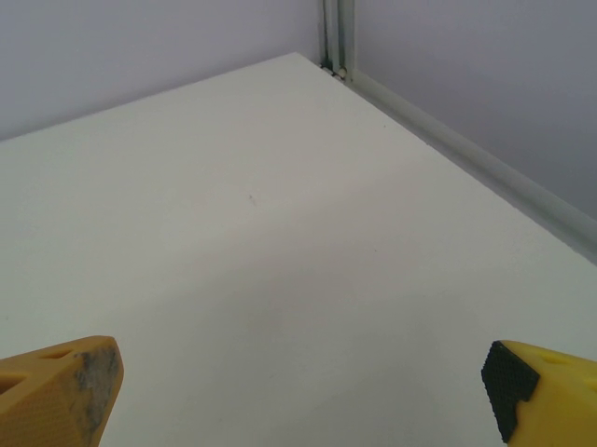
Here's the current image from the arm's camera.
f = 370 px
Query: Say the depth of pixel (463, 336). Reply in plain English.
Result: About 18.9 cm from the camera.
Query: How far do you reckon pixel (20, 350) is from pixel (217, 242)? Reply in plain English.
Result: approx 12.9 cm
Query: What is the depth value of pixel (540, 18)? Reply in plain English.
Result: About 25.8 cm from the camera.
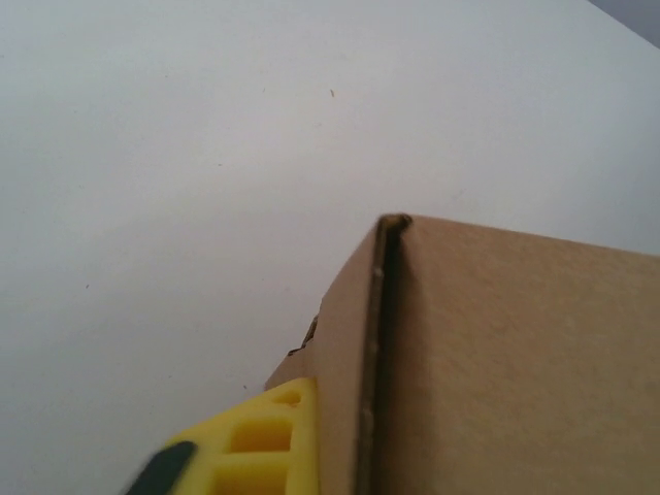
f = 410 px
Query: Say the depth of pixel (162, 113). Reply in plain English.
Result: About 18.4 cm from the camera.
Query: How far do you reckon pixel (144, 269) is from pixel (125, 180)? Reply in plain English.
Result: approx 4.1 cm
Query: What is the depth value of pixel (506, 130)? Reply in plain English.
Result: About 25.3 cm from the camera.
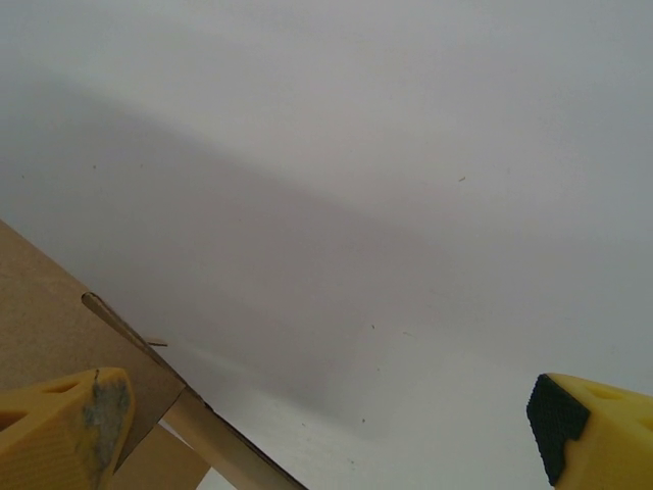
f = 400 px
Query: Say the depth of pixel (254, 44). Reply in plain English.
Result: About 32.1 cm from the camera.
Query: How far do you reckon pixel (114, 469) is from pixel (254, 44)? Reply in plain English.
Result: approx 31.5 cm
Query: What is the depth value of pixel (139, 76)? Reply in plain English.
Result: About 30.7 cm from the camera.
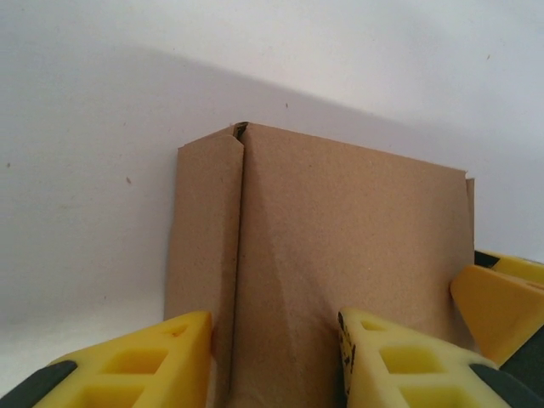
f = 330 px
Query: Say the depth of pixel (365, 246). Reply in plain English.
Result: About 11.5 cm from the camera.
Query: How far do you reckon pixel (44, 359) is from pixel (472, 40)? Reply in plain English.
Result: approx 33.0 cm
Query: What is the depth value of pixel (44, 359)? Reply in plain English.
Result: About 10.4 cm from the camera.
